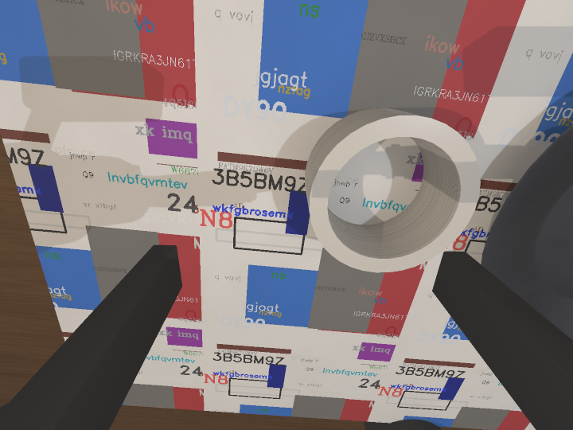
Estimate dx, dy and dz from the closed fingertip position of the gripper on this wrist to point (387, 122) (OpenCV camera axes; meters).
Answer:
(0.044, -0.064, 0.058)

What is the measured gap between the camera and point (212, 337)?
276 mm

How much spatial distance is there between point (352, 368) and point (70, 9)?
363mm

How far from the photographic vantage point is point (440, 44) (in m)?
0.17

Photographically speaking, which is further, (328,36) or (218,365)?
(218,365)

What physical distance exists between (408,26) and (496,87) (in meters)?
0.07

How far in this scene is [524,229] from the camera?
214mm

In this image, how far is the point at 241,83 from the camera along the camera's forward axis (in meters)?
0.18

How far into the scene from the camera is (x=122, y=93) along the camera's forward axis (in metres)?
0.18

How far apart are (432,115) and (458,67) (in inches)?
1.20

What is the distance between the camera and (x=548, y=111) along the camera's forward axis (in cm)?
18.8

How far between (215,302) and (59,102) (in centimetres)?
19.0

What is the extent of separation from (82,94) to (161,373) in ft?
0.88

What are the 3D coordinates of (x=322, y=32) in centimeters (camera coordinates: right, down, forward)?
(2.2, -10.9, 17.0)

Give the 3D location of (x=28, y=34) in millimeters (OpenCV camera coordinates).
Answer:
(-155, -108, 170)

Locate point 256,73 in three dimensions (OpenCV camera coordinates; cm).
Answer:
(-1.9, -8.9, 17.9)

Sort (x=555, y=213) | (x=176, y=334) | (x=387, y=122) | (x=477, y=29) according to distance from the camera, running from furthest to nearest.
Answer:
(x=176, y=334) → (x=555, y=213) → (x=477, y=29) → (x=387, y=122)

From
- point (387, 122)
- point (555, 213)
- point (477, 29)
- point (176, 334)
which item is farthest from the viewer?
point (176, 334)

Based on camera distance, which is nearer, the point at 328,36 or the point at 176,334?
the point at 328,36

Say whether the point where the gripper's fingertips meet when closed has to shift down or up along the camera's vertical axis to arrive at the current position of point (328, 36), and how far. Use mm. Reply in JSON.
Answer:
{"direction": "up", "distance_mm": 124}

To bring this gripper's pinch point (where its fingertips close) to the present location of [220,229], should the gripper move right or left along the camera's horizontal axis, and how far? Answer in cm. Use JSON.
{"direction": "left", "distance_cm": 6.0}

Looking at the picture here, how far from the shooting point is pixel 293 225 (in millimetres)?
224

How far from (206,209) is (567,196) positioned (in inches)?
10.61

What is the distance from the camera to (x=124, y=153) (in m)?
0.20

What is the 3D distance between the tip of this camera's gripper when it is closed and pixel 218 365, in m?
0.26

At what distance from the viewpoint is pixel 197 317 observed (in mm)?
265
